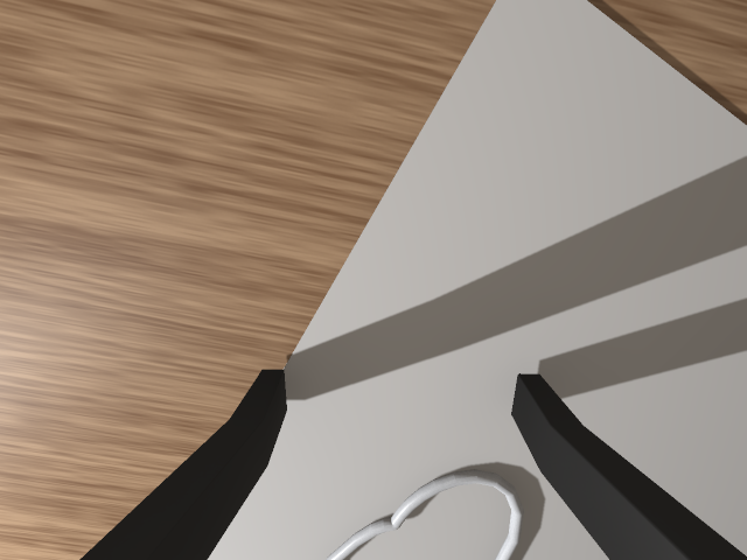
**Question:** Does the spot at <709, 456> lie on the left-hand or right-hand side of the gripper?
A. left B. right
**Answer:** B

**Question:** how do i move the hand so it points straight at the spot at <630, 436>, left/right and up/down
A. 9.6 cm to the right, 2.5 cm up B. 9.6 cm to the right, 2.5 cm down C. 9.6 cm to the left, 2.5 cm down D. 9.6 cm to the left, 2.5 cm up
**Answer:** B

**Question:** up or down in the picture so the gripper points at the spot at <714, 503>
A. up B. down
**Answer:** B

